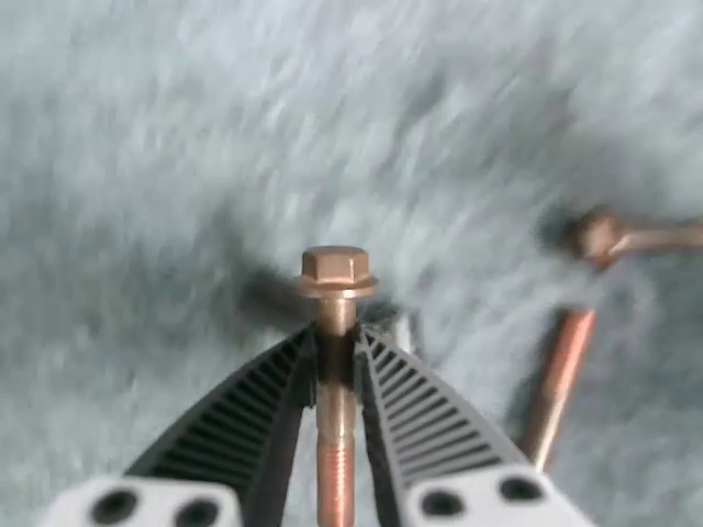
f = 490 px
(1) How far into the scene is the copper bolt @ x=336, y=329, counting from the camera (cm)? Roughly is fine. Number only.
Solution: 13
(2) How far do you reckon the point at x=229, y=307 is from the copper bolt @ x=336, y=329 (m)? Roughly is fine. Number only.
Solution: 0.05
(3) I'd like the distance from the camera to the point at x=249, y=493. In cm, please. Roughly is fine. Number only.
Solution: 8
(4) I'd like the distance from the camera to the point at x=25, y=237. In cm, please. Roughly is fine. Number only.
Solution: 17
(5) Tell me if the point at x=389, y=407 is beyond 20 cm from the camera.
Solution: no
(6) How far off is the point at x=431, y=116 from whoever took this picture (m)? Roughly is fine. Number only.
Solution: 0.16
